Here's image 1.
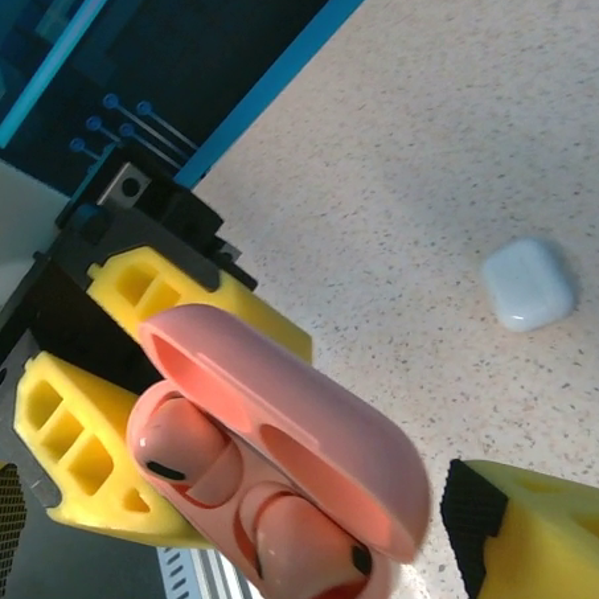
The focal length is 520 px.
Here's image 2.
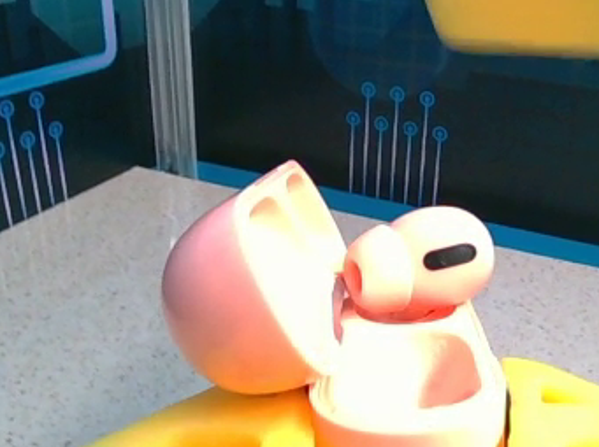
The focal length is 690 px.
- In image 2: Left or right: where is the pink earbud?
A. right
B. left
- A
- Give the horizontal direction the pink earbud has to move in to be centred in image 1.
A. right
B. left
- A
